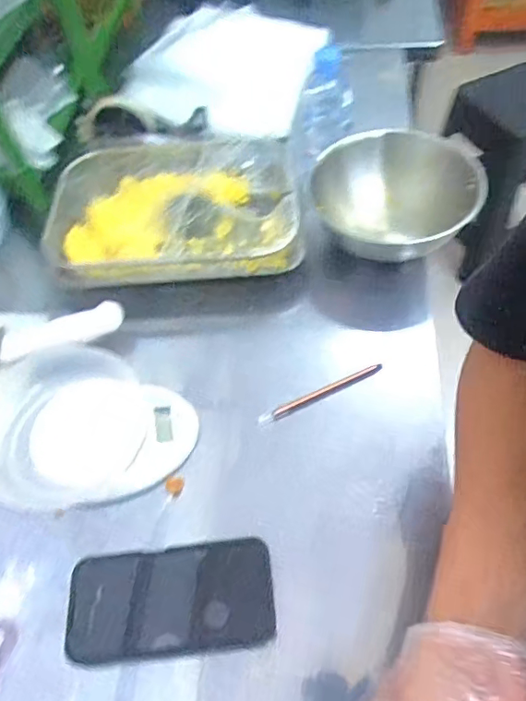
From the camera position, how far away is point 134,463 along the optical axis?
1.689ft

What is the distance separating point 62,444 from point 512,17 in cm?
265.2

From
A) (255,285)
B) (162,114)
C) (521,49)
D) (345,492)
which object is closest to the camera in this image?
(345,492)

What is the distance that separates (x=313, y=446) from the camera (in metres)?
0.52

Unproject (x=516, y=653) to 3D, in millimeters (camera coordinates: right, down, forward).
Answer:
(127, 152, 271)

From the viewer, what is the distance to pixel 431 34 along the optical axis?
116.8 centimetres

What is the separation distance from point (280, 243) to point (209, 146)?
0.21 meters

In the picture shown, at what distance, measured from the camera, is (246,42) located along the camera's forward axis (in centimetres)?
90.4

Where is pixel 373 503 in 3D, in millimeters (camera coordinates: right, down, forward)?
(100, 138, 491)

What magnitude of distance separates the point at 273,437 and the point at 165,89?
25.94 inches

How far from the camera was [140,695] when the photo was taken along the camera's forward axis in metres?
0.42

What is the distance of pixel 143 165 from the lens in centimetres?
72.5

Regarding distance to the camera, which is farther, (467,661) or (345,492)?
(345,492)

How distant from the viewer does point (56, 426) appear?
0.52 metres

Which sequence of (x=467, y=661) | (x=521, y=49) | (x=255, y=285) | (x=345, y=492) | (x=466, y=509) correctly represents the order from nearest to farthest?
1. (x=467, y=661)
2. (x=466, y=509)
3. (x=345, y=492)
4. (x=255, y=285)
5. (x=521, y=49)

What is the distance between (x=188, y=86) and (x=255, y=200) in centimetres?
32.1

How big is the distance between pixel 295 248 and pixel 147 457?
0.926ft

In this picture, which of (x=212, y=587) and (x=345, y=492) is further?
(x=345, y=492)

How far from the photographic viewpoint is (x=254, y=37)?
0.90 meters

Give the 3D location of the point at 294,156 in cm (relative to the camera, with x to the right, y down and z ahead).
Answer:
(4.2, -25.9, 72.3)

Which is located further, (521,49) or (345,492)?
(521,49)

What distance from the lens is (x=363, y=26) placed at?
1.19m

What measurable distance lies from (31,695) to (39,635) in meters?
0.04
